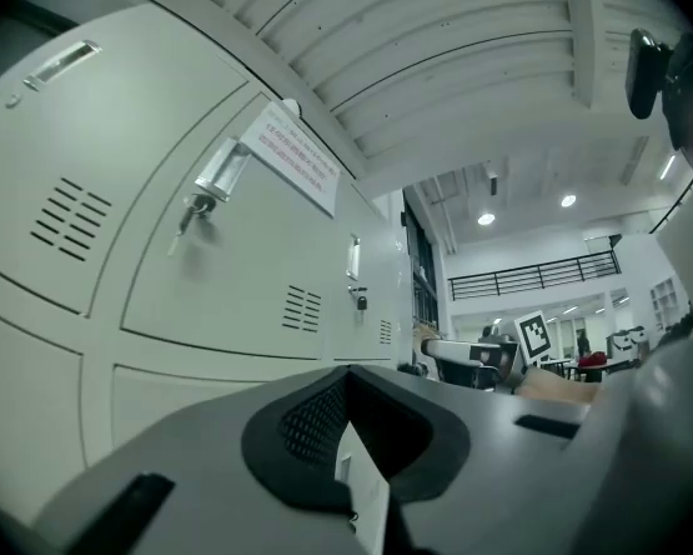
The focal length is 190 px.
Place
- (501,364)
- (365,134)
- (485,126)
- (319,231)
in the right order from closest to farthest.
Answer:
(501,364), (319,231), (485,126), (365,134)

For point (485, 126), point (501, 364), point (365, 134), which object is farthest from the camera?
point (365, 134)

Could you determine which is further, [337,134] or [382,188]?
[382,188]

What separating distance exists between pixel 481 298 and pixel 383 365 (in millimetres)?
6380

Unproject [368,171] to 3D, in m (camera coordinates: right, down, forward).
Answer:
(0.186, -0.860, 1.424)

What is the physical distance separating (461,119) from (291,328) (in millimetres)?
1678

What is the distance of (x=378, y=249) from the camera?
543mm

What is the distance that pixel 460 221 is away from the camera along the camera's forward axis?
5251 millimetres

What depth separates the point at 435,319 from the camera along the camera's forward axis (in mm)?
4858

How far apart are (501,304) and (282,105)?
22.290 feet

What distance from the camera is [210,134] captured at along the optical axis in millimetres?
181

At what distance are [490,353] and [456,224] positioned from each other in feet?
20.793

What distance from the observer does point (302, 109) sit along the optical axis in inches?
37.58

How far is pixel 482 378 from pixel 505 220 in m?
6.726

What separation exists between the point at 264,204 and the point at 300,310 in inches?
6.45

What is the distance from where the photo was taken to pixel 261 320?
220 millimetres

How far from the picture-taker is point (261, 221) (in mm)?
241

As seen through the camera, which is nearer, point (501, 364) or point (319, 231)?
point (501, 364)

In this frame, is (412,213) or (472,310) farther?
(472,310)

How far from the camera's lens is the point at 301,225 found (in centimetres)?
30.4

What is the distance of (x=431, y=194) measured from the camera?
4.395m

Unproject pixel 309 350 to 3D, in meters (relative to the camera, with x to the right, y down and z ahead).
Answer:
(-0.056, 0.111, 0.273)

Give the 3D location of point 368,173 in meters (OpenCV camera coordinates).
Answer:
(0.184, -0.845, 1.417)
